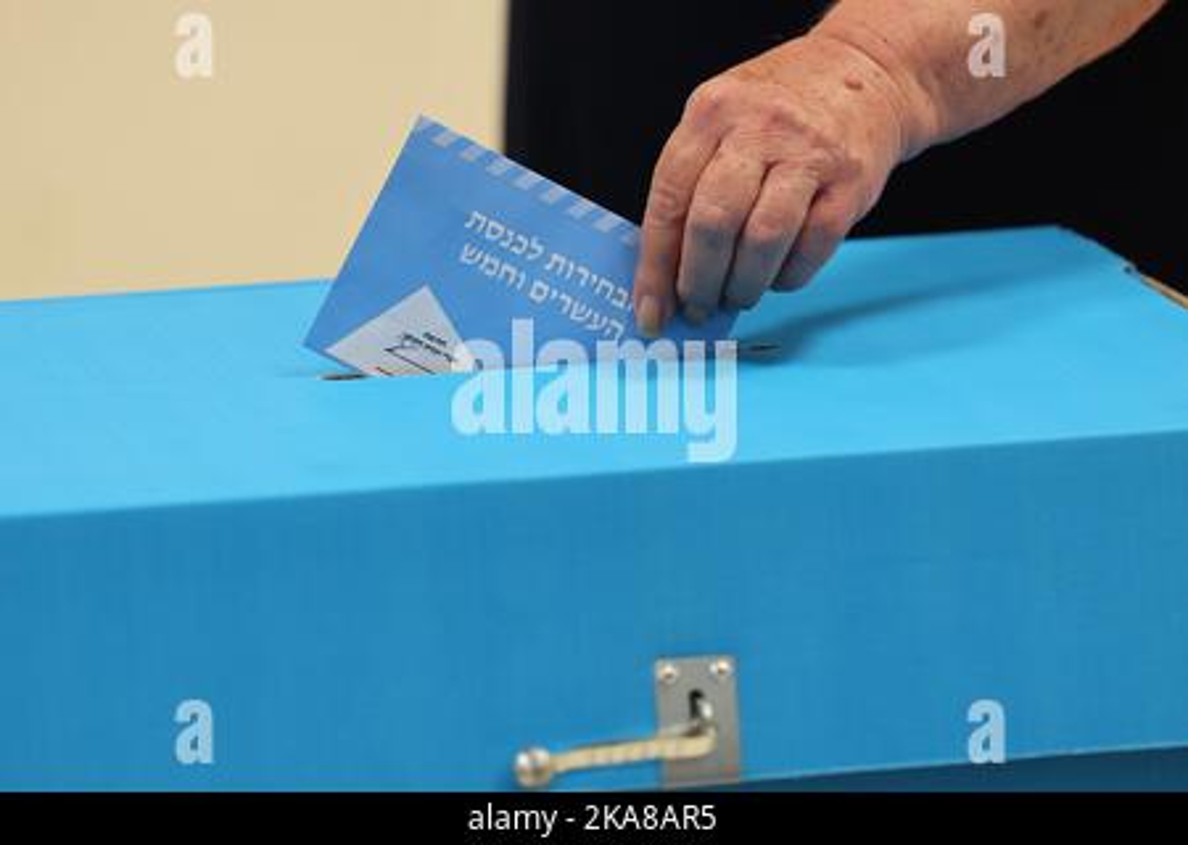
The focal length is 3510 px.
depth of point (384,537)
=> 132.6 centimetres
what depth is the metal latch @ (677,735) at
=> 137.0 centimetres
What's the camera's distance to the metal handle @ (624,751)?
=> 135.9 centimetres
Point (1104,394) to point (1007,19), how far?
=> 24.9 centimetres
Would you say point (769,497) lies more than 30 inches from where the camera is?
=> yes
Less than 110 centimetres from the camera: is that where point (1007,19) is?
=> no
